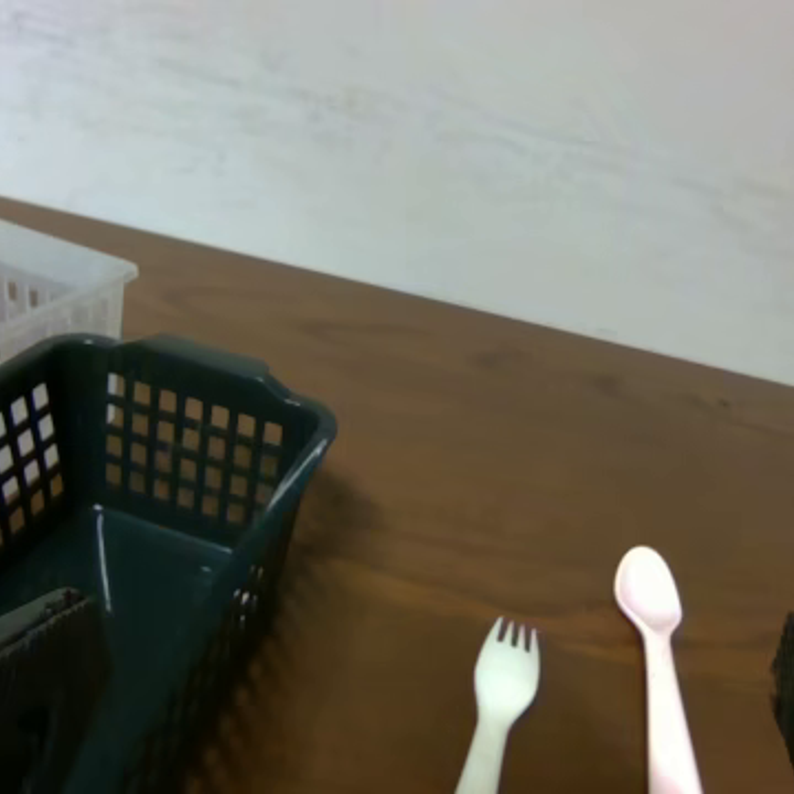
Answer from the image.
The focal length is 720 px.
tool tip to the pale utensil at (645, 587) along axis:
20.9 cm
the pale utensil at (645, 587) lateral offset from jaws:
right 10.2 cm
